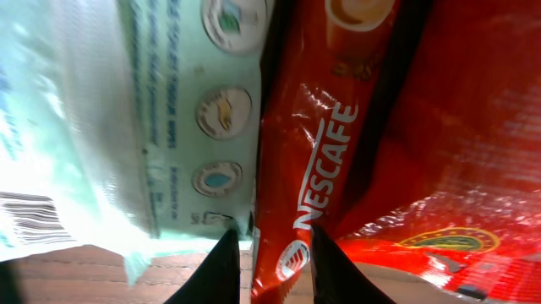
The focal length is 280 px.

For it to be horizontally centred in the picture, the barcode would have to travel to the right.
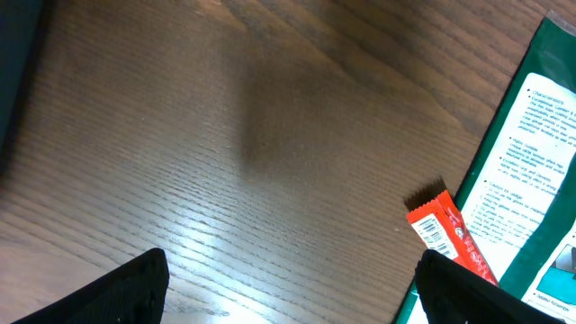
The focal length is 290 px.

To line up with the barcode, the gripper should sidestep right.
